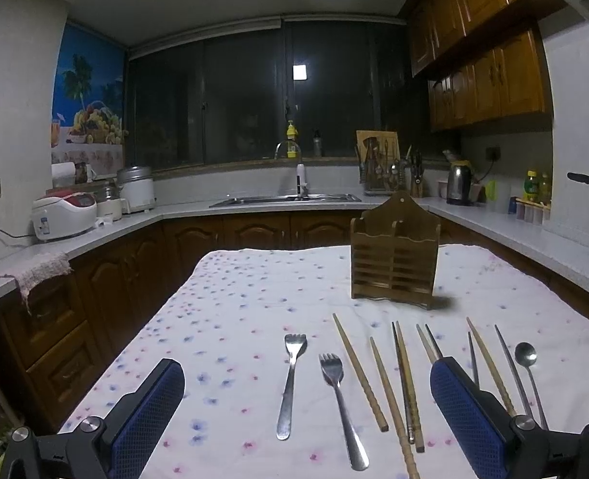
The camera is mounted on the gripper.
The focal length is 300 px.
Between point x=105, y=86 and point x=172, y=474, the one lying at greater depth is point x=105, y=86.
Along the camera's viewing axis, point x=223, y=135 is 2.14 m out.
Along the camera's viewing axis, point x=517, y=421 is 0.05 m out.
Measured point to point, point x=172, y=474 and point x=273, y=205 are 1.37 m apart.
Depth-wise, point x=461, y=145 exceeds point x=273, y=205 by 0.50 m.
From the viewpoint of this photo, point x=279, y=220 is 1.52 m away.
